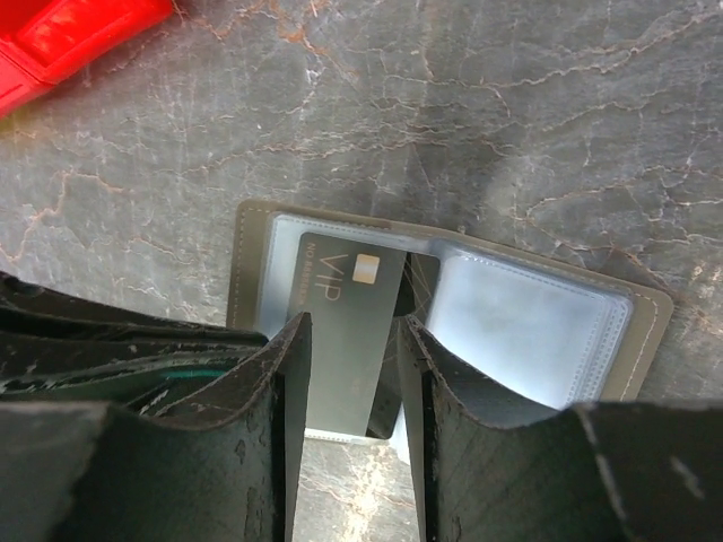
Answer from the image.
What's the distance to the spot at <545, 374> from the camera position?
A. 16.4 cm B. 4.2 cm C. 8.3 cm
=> A
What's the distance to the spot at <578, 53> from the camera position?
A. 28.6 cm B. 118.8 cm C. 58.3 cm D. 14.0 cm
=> D
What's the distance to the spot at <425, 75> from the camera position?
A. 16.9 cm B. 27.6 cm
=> A
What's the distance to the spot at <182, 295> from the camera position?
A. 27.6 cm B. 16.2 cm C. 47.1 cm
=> A
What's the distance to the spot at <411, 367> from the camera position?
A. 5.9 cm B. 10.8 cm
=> B
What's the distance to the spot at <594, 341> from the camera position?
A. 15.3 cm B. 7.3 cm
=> A
